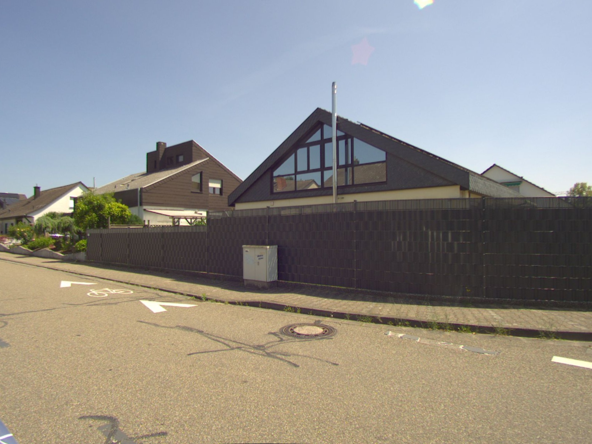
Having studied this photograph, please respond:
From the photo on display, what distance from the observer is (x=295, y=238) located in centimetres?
892

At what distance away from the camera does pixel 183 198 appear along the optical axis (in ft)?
82.3

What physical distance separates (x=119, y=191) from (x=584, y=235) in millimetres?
24757

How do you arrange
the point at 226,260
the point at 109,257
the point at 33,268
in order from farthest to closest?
the point at 109,257
the point at 33,268
the point at 226,260

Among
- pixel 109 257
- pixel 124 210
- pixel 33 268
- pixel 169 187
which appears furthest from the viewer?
pixel 169 187

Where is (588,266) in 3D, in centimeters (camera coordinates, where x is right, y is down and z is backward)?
(501, 75, -677)

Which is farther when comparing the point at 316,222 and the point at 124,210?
the point at 124,210

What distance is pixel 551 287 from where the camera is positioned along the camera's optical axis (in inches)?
274

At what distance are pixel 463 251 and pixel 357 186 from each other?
28.9ft

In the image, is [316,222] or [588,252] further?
[316,222]

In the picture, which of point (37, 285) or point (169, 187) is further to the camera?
point (169, 187)

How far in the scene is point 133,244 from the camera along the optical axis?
1384 centimetres

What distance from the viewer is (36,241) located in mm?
23137

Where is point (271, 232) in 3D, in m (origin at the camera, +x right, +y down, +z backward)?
(-0.63, 0.25, -9.42)

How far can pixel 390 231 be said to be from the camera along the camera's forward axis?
7535 mm

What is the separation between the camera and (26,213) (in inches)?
1420

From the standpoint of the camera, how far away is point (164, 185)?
939 inches

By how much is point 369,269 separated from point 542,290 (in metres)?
2.99

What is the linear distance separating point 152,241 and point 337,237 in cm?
776

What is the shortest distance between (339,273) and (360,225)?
1.14m

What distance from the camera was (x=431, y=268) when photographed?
722 centimetres

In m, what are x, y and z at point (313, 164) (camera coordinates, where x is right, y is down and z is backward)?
(0.79, -2.54, -16.98)

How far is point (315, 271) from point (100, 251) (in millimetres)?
11556
